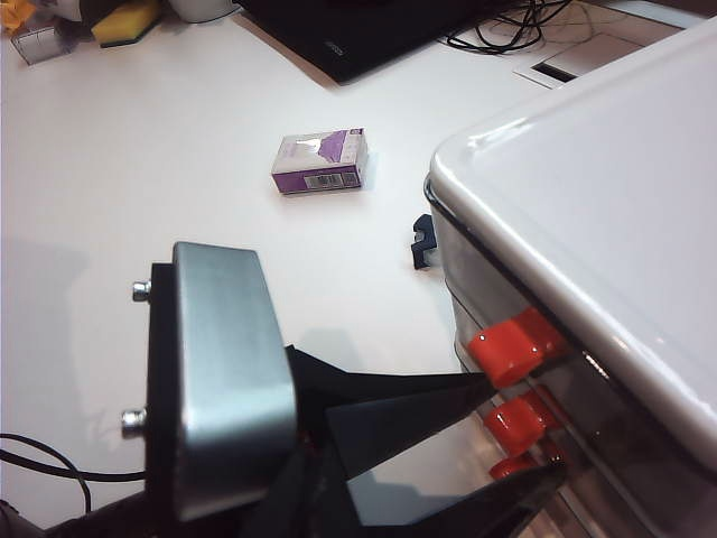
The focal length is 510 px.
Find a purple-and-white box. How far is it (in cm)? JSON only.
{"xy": [319, 161], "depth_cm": 42.8}
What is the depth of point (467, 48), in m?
0.572
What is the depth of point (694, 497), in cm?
11.1
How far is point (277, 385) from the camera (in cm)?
10.8
